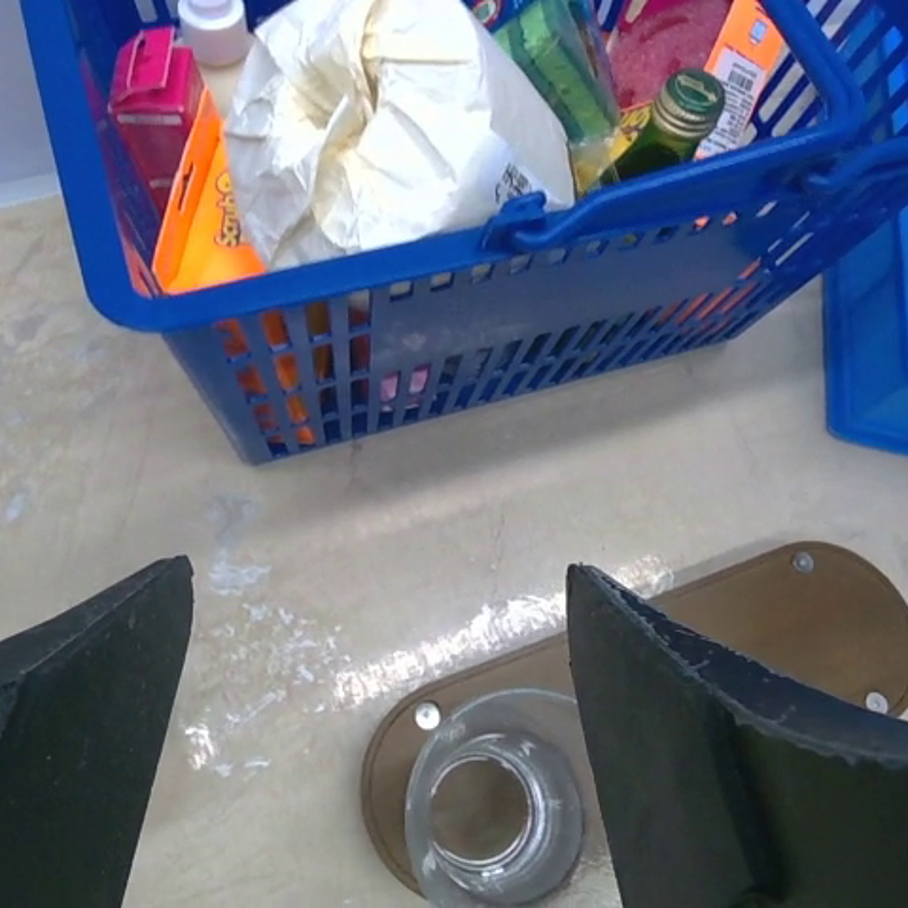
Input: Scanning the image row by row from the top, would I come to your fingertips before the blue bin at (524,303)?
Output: No
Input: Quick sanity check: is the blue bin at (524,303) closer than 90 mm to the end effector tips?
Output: No
